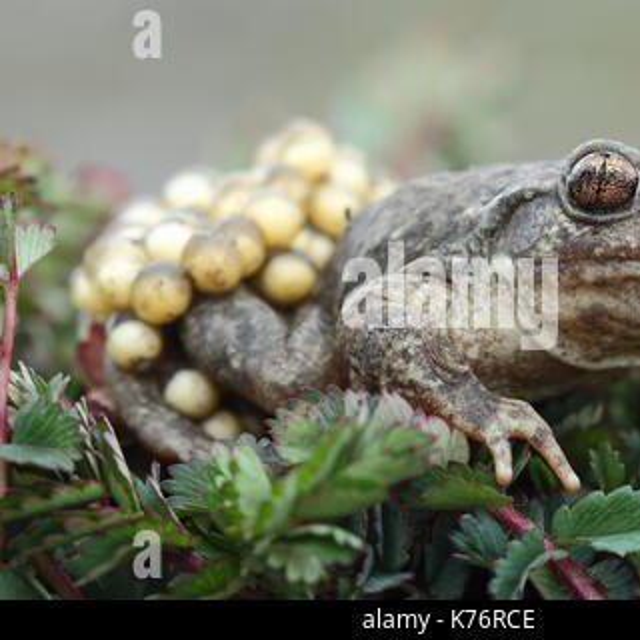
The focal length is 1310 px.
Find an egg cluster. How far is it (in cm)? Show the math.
Position in the image: (223, 253)
Edge pixels: (107, 341), (351, 149)
Apparent size = √((351 − 107)² + (341 − 149)²) = 310 px
Actual size ≈ 2.1 cm
Distance = focal length × actual size / apparent size = 1310 × 2.1 / 310 = 8.9 cm
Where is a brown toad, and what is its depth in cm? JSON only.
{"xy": [485, 377], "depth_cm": 8.1}
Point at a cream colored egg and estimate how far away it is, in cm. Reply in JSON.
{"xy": [275, 217], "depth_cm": 8.7}
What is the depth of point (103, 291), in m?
0.09
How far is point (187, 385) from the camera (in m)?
0.09
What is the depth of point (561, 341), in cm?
8.0
